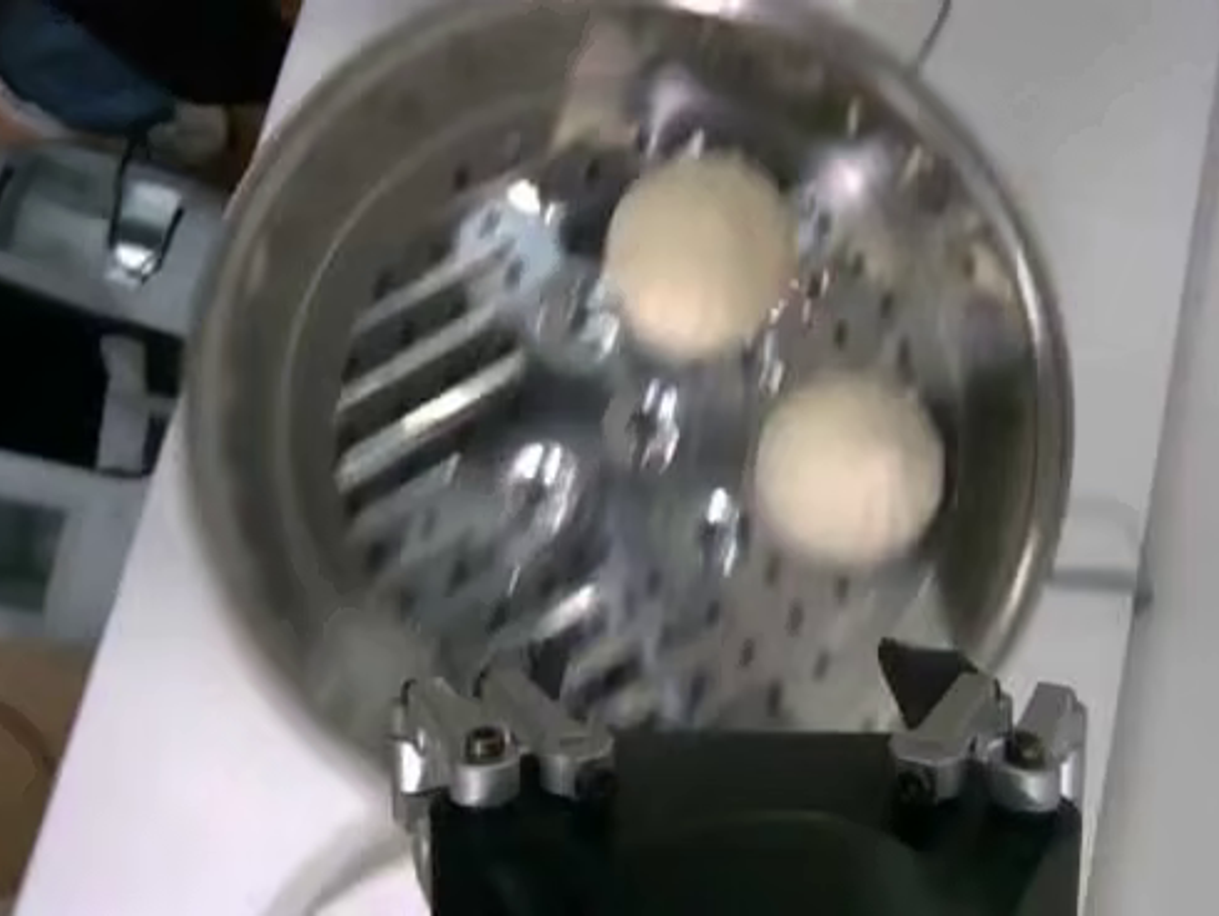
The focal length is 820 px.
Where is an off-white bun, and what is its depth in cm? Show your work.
Location: (705, 225)
Opposite edges: (667, 166), (738, 344)
Size in pixels = √((738 − 667)² + (344 − 166)²) = 192 px
Physical size ≈ 7.4 cm
Depth = focal length × physical size / size in pixels = 820 × 7.4 / 192 = 31.6 cm
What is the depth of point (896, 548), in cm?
32.3
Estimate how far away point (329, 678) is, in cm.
26.9
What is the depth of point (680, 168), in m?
0.316
